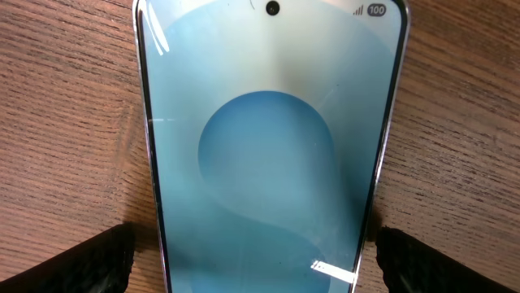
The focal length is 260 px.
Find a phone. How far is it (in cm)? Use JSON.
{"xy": [270, 73], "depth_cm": 7.3}
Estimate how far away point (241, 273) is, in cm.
9.7
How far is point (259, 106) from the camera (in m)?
0.076
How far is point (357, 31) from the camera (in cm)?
7.0
